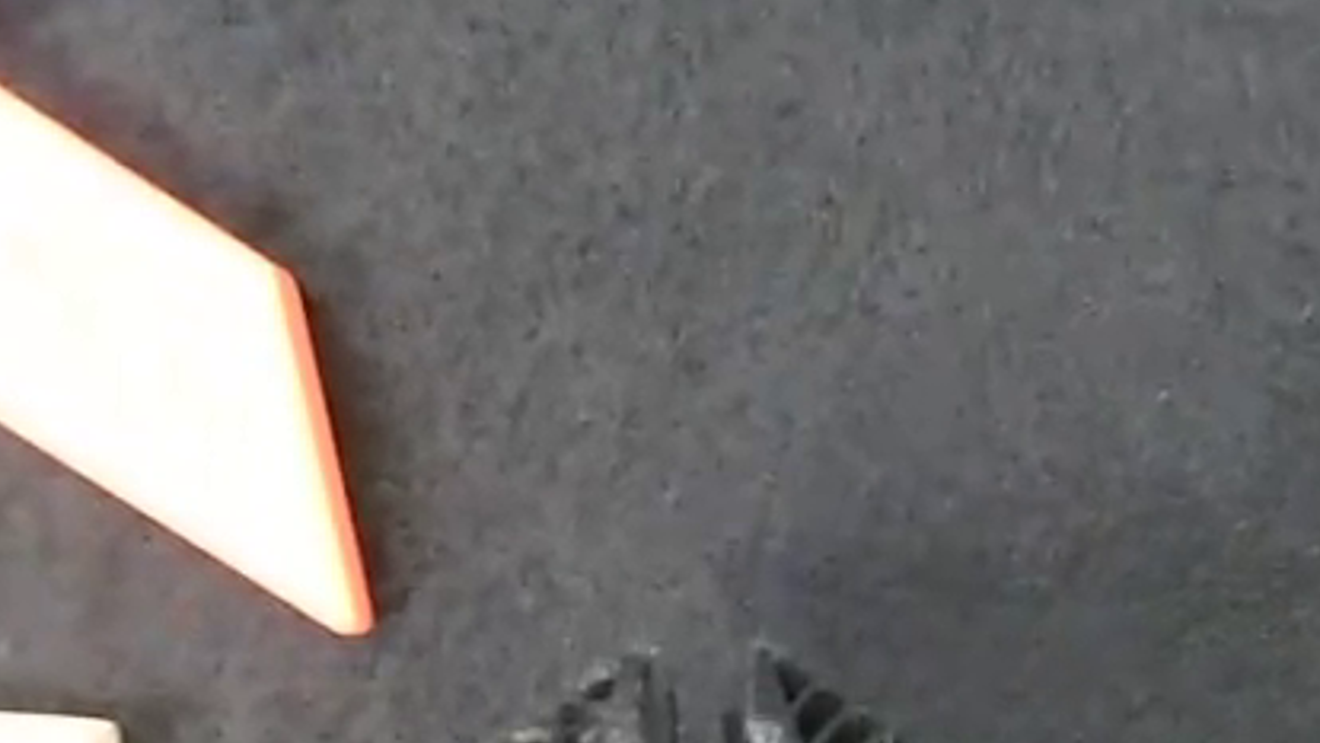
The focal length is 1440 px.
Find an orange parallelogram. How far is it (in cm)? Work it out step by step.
Location: (87, 301)
Endpoints: (4, 422), (154, 189)
Apparent size = √((154 - 4)² + (422 - 189)²) = 277 px
True size ≈ 2.6 cm
Depth = focal length × true size / apparent size = 1440 × 2.6 / 277 = 13.5 cm
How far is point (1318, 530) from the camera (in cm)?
15.3
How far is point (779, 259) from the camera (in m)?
0.146
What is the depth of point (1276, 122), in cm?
14.9
